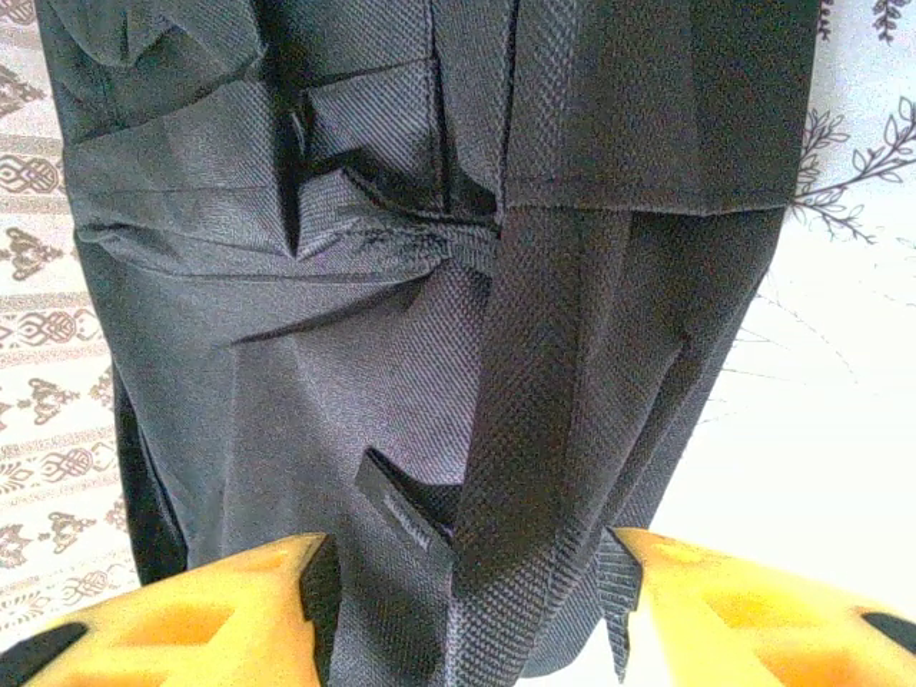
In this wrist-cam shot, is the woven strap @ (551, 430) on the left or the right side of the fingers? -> Right.
